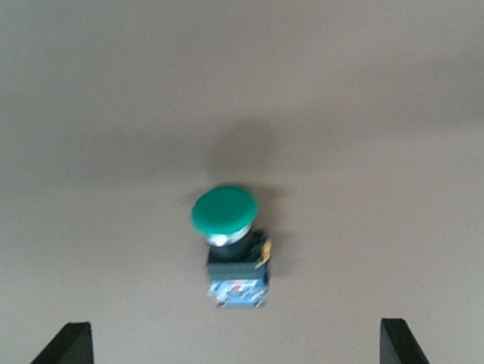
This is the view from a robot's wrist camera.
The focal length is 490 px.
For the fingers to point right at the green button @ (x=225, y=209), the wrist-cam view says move up.
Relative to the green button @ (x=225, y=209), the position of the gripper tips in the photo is lower.
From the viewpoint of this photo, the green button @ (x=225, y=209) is 282mm away.
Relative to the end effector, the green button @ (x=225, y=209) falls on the left.
